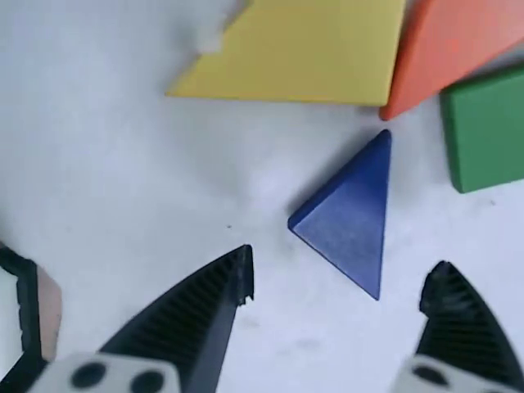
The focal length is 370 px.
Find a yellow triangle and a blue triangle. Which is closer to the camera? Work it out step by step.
Yellow triangle: pixel (303, 49), depth ≈ 12.2 cm
Blue triangle: pixel (348, 217), depth ≈ 15.5 cm
Comparison: 12.2 < 15.5
Answer: yellow triangle
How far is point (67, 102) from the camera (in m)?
0.14
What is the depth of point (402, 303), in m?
0.19
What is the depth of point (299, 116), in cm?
14.3
